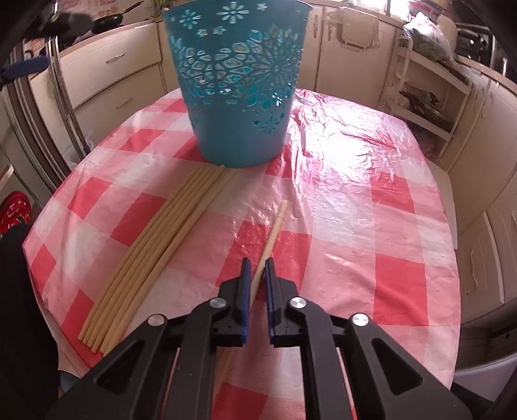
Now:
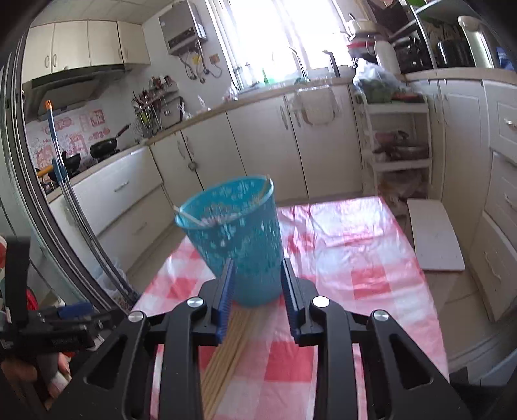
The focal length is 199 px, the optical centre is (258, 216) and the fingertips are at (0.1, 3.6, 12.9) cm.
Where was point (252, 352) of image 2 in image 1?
[208, 233]
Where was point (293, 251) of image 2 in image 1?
[297, 123]
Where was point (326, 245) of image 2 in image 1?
[339, 130]
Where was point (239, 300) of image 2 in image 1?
[208, 157]
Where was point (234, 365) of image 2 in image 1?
[174, 246]
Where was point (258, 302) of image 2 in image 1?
[236, 165]
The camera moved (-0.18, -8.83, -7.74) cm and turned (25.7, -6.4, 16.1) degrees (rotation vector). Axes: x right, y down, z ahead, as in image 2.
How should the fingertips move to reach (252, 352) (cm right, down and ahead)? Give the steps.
In image 1: (208, 233)
Lens distortion: too large to triangulate
Depth by eye ≈ 20.7 cm
Right of the camera ≈ -0.7 cm
Down from the camera ≈ 17.0 cm
Offset = (right, down, depth) - fingertips = (-0.7, 17.0, 20.7) - (0.1, 3.6, 12.9) = (-0.8, 13.4, 7.8) cm
Would closing now pinch that exact spot? no
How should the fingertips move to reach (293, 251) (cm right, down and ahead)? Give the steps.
In image 1: (297, 123)
Lens distortion: too large to triangulate
Depth by eye ≈ 35.6 cm
Right of the camera ≈ 6.4 cm
Down from the camera ≈ 6.4 cm
Offset = (right, down, depth) - fingertips = (6.4, 6.4, 35.6) - (0.1, 3.6, 12.9) = (6.3, 2.8, 22.7) cm
Would closing now pinch that exact spot? no
